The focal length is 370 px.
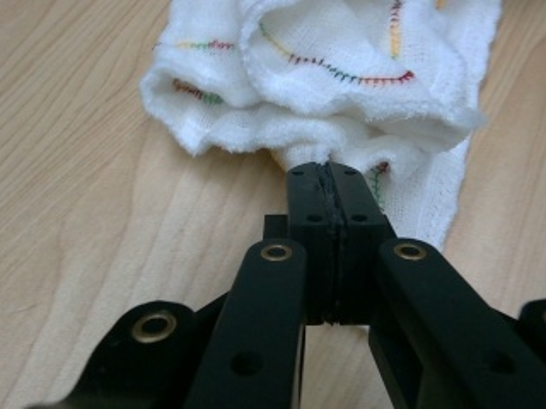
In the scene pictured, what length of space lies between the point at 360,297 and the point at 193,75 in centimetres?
8.8

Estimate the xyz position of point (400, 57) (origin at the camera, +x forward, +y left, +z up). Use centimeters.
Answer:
(13.4, -4.7, 5.4)

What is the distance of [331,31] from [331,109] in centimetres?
3.3

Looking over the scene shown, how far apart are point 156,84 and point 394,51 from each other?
87 mm

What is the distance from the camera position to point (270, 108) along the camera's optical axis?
121 mm

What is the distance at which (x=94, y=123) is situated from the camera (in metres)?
0.159

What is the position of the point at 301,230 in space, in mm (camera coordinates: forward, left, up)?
(85, -7, -6)

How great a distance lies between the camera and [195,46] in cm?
12.9

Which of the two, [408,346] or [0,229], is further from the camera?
[0,229]

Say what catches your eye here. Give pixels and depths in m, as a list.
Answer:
- cloth (318, 84): 0.116 m

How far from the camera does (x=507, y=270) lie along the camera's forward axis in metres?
0.122

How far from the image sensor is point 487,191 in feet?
0.443

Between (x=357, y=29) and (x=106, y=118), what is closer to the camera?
(x=357, y=29)

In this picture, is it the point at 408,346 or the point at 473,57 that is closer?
the point at 408,346

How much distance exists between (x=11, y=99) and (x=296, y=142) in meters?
0.132

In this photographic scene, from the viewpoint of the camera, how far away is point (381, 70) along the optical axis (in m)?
0.119

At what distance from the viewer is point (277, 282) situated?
69 mm

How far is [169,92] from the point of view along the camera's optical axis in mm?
134
